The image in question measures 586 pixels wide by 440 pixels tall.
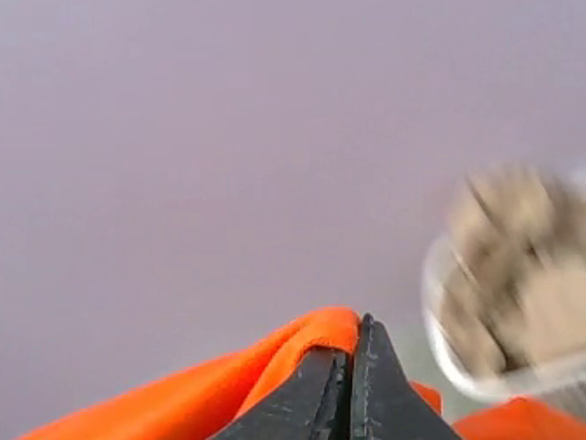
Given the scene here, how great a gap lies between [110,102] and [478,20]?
1.161ft

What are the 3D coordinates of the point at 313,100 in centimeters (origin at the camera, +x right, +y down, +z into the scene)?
(2.1, -11.5, 67.4)

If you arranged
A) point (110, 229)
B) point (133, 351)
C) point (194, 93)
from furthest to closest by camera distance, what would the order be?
point (133, 351), point (110, 229), point (194, 93)

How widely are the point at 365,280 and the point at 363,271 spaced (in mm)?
13

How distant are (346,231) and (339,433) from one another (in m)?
0.67

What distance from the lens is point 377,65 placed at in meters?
0.65

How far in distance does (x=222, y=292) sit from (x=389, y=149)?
262 mm

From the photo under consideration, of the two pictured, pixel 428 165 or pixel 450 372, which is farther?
pixel 428 165

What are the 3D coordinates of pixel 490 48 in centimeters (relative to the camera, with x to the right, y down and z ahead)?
(18.8, -16.3, 64.0)

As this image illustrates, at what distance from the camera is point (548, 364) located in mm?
586

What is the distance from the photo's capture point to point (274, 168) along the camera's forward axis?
2.352 feet

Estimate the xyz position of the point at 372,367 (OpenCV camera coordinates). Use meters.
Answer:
(0.013, 0.024, 0.110)

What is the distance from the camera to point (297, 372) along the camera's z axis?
109 mm

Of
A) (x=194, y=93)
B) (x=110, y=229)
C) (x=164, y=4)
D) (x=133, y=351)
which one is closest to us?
(x=164, y=4)

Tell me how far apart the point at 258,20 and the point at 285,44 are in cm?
3.2

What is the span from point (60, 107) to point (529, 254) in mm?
477

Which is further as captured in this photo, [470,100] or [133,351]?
[133,351]

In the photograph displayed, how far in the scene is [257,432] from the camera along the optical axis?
8.6 centimetres

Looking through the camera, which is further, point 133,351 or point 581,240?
point 133,351

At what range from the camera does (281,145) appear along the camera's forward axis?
0.70 metres

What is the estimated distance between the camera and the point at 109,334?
851mm

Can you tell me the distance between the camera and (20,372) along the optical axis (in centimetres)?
88.8

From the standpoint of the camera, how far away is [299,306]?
2.697 ft
